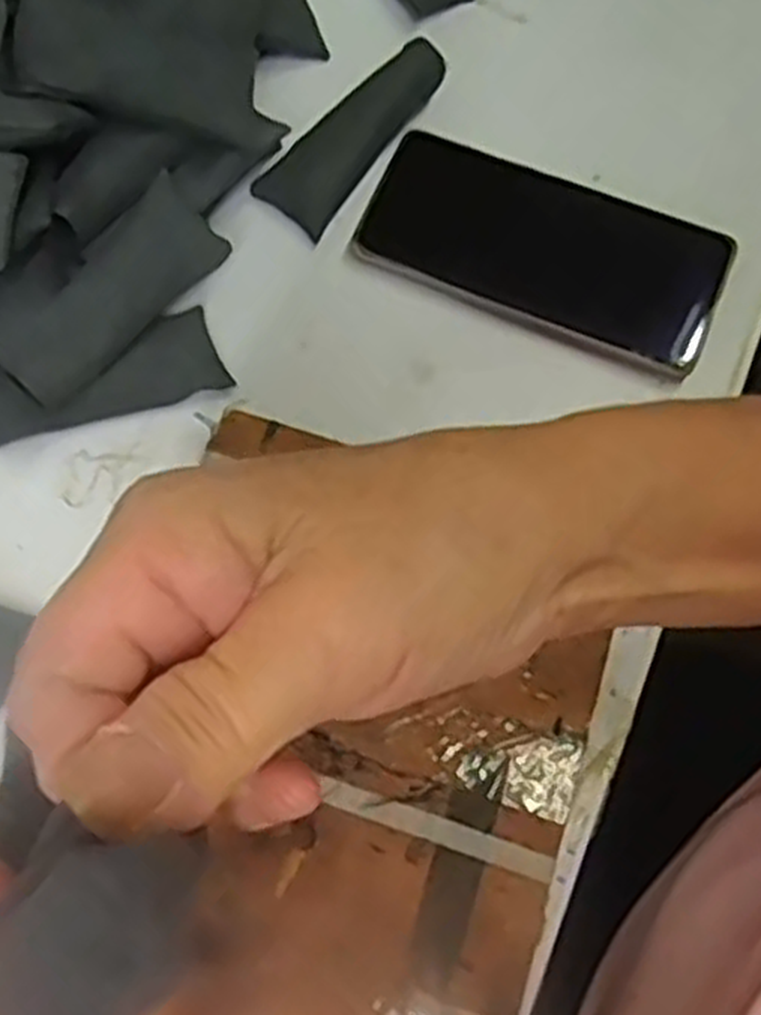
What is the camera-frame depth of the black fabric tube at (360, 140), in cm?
46.3
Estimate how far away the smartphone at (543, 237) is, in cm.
45.1
